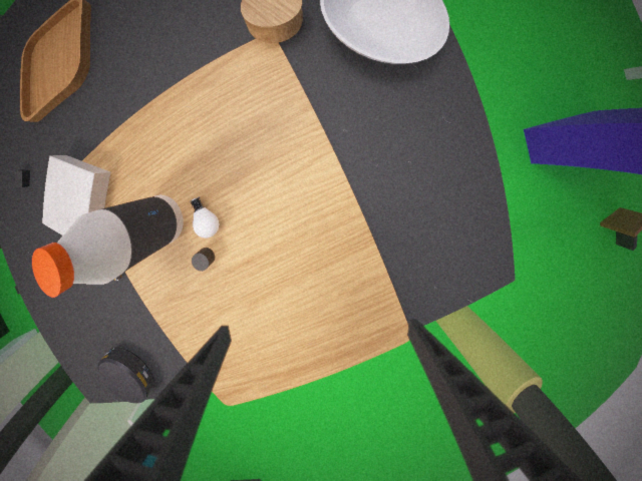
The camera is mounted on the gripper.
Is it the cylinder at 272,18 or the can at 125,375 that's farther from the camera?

The can.

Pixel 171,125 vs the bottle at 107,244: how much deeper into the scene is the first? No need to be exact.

9 cm.

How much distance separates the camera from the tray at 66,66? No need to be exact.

19 cm.

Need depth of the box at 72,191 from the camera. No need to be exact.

21 cm.

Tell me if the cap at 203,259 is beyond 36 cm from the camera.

No.

